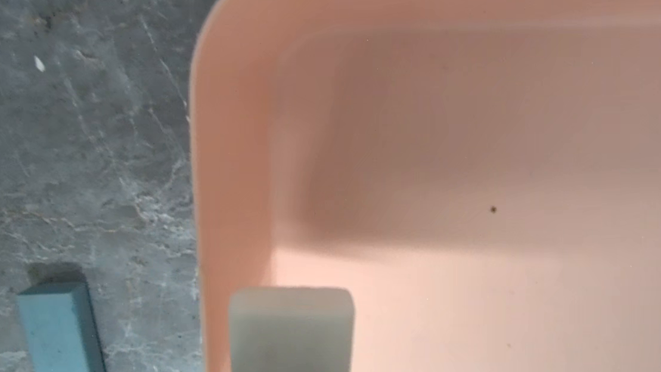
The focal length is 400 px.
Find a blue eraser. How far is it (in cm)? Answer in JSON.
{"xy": [55, 306], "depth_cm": 14.9}
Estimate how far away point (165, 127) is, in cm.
13.8
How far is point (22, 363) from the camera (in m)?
0.170
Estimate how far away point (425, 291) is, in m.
0.129
